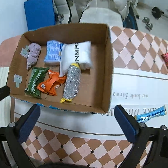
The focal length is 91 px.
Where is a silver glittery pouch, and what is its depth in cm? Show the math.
Position in the image: (72, 82)
Opposite edges: (68, 101), (77, 63)
Size in the image = √((77 - 68)² + (101 - 63)²) = 39 px
Real size ≈ 12.0 cm
Distance from the camera = focal length · real size / size in the image = 91 · 12.0 / 39 = 28.0 cm
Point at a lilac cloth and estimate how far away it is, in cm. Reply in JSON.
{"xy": [33, 54], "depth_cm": 31.6}
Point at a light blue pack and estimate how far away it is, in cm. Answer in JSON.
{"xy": [52, 53], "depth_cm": 30.3}
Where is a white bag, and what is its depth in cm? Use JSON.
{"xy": [76, 54], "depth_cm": 26.4}
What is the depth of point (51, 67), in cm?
33.5
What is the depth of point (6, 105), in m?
0.35
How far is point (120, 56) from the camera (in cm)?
30.3
